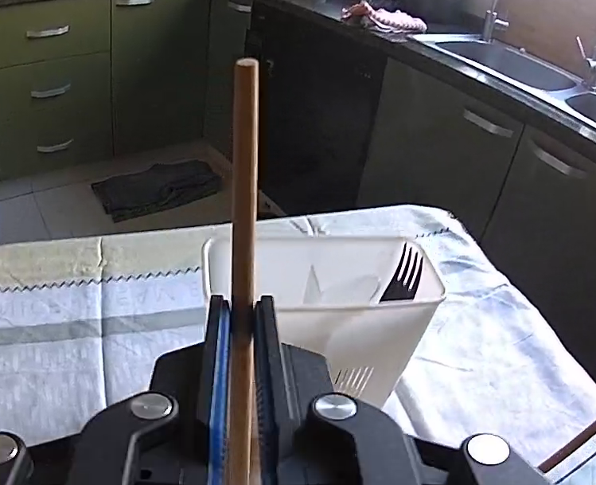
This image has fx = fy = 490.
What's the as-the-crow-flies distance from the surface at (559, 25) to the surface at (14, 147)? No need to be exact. 1.9m
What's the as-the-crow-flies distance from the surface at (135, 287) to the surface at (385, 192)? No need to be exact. 0.9m
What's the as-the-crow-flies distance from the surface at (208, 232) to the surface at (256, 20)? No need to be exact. 1.2m
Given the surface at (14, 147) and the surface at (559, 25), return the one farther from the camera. The surface at (14, 147)
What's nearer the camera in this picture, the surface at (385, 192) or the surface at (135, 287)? The surface at (135, 287)
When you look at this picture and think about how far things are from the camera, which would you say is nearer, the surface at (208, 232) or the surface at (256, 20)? The surface at (208, 232)
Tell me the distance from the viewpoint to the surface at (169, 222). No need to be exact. 1.7m
